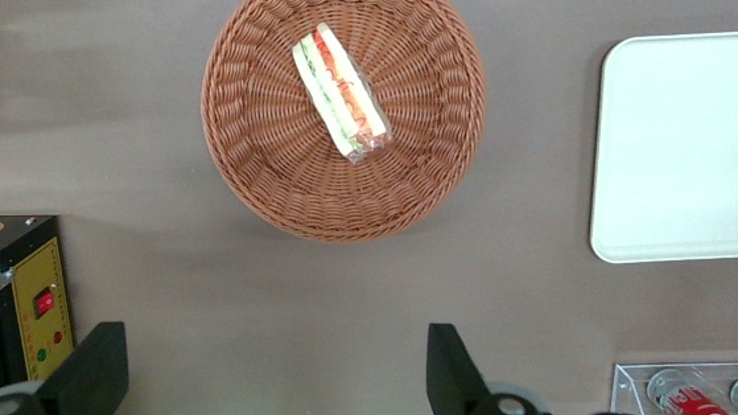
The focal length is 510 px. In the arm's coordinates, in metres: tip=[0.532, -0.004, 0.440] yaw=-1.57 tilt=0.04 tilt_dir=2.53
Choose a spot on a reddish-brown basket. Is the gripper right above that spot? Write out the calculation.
Reddish-brown basket: pixel (272, 150)
Spot straight below the gripper: (314, 138)
Gap right in the image ≈ -0.049 m
Gap up in the image ≈ -0.012 m
Image right, in the arm's axes = (cos(yaw), sin(yaw)) = (cos(-1.57), sin(-1.57)) = (0.001, -1.000)
Image up, in the arm's axes = (-sin(yaw), cos(yaw)) = (1.000, 0.001)
Move = gap right × image right + gap up × image up = -0.049 × (0.001, -1.000) + (-0.012) × (1.000, 0.001) = (-0.012, 0.049) m
Target = tip + move = (0.532, -0.004) + (-0.012, 0.049) = (0.520, 0.045) m
Distance to move = √((-0.012)² + 0.049²) = 0.050 m
Lined up (within 0.02 m)? 0.050 ≥ 0.02, so no
